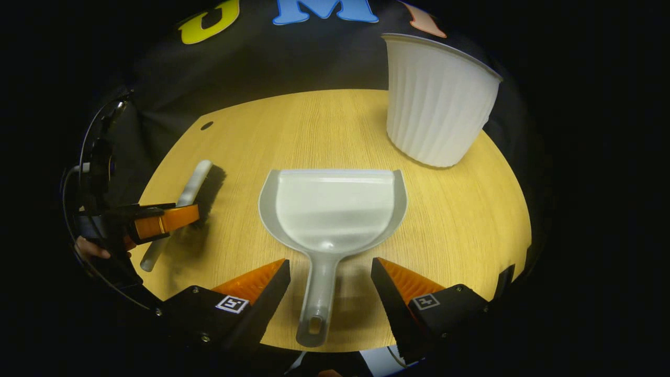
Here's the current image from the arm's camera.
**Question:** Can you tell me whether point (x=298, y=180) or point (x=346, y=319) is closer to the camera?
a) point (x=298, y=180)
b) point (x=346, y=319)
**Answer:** b

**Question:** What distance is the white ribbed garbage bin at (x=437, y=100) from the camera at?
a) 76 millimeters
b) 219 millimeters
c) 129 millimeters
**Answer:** c

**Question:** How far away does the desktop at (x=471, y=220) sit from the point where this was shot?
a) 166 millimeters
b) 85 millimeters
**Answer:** a

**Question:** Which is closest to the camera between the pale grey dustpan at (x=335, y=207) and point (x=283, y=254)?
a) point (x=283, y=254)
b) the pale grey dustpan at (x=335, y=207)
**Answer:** a

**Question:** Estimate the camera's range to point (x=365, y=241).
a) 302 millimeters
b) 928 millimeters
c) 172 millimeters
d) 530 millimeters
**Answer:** c

